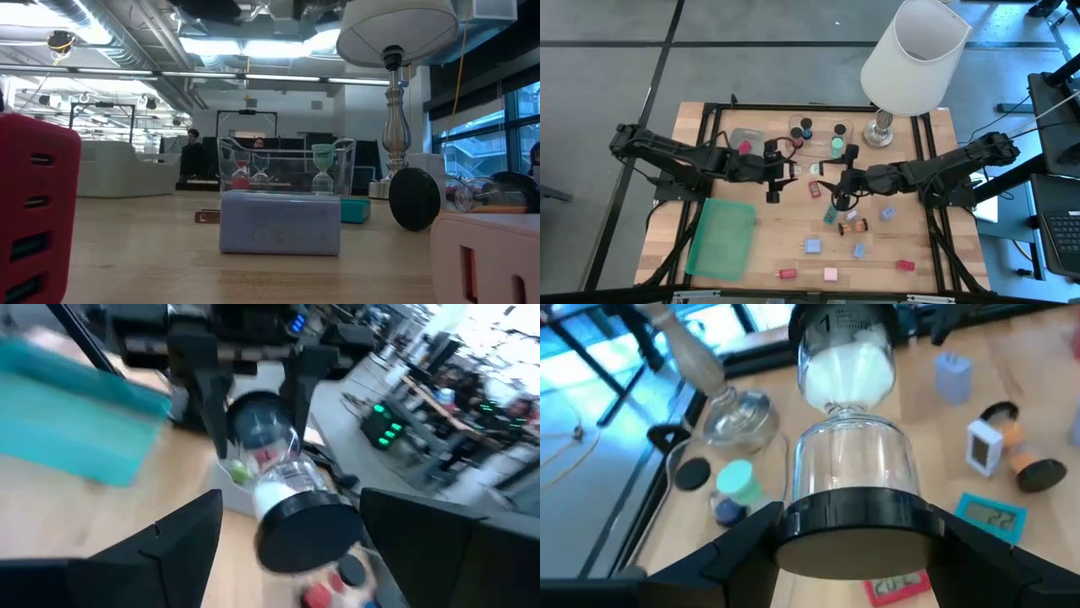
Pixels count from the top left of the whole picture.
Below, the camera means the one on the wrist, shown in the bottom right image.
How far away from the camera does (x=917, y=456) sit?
1.369 ft

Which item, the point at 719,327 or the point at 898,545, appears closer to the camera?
the point at 898,545

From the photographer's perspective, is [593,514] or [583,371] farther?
[583,371]

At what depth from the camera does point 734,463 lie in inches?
14.54

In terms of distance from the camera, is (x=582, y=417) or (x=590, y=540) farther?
(x=582, y=417)

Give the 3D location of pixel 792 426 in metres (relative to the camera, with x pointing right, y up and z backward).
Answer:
(-0.029, 0.048, -0.537)

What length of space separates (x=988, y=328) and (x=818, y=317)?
1.716 ft

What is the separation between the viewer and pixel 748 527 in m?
0.084

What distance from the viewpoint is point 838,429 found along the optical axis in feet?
0.318

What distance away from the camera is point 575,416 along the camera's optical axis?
284.9 cm

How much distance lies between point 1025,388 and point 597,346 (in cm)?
436.5

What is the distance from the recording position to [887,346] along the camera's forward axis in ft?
0.400

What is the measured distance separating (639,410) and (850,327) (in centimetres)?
282.3

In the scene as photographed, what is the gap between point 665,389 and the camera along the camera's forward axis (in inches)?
105.62

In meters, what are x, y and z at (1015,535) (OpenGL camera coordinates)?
(0.198, -0.077, -0.305)

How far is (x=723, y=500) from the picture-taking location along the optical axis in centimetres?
44.1

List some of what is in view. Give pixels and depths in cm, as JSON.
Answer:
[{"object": "sand timer", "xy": [845, 427], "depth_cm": 9.7}, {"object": "teal-framed display block", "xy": [992, 515], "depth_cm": 32.5}]

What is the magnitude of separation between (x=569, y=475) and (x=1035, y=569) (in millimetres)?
2812
